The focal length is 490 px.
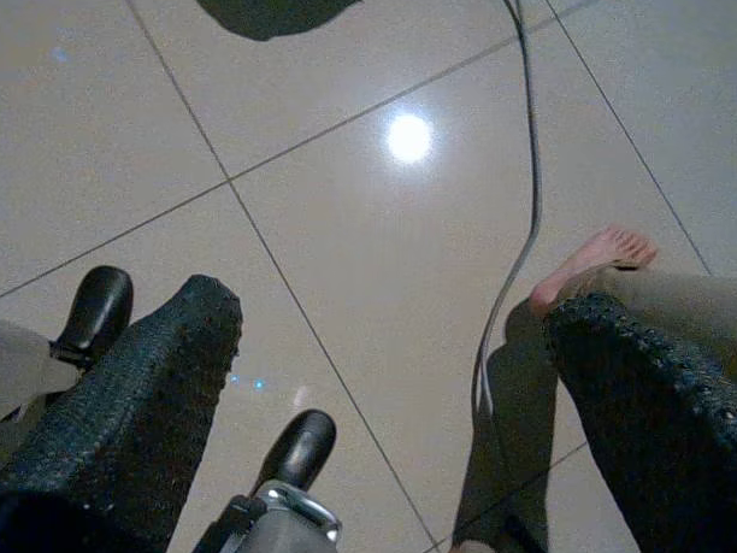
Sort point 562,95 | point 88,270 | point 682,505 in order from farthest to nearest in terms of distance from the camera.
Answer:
point 562,95, point 88,270, point 682,505

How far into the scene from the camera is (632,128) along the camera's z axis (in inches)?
29.35

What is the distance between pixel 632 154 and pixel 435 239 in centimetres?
34.5

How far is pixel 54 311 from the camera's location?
61.6cm

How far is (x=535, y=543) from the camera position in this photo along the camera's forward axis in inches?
24.47

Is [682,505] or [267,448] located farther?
[267,448]

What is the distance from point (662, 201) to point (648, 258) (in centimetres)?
13.8

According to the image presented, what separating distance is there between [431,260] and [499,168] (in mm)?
176

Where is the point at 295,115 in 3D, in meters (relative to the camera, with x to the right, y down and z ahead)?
(-0.106, -0.234, 0.693)

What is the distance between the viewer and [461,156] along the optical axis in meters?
0.71

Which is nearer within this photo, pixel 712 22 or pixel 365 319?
pixel 365 319

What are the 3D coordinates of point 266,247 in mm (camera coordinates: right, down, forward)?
(-139, -40, 654)

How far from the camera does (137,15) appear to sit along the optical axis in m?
0.69

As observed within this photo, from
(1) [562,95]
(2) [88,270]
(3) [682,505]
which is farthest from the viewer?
(1) [562,95]

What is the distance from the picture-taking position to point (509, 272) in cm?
68.8

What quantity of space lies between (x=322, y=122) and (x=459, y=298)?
320mm

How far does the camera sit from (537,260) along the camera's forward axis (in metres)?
0.69

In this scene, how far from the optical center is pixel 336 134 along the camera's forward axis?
69.3 cm

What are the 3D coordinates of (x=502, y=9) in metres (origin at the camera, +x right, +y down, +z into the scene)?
(0.211, -0.421, 0.751)

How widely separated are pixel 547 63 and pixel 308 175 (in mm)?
415

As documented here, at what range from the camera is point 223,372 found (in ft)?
0.31

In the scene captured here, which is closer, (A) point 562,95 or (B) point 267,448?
(B) point 267,448

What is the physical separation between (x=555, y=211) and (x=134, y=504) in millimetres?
727
